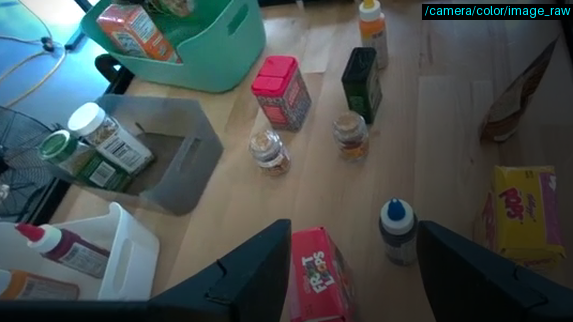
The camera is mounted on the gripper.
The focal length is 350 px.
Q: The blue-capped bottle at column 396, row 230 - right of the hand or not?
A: yes
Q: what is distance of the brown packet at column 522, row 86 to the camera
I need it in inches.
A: ~13.3 inches
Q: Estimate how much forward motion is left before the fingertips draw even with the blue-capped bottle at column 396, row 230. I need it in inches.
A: ~6.3 inches
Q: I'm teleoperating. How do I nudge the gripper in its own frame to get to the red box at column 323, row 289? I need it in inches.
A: left by 0.3 inches, down by 4.1 inches and forward by 4.1 inches
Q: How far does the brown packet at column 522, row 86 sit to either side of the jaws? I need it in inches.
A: right by 7.3 inches
